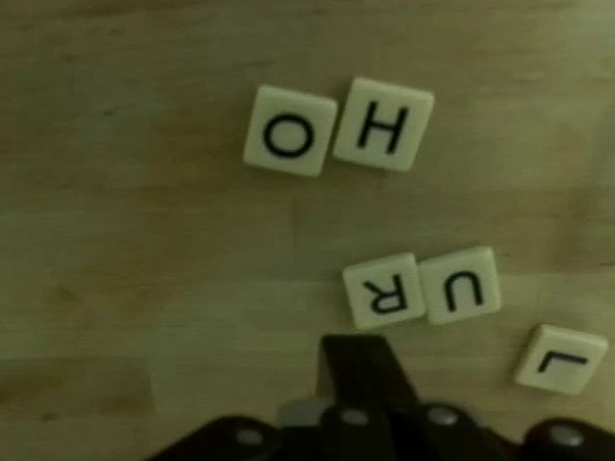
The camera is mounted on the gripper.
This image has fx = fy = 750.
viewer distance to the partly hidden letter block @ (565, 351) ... 20.2 centimetres
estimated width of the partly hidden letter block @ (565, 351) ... 2.0 centimetres
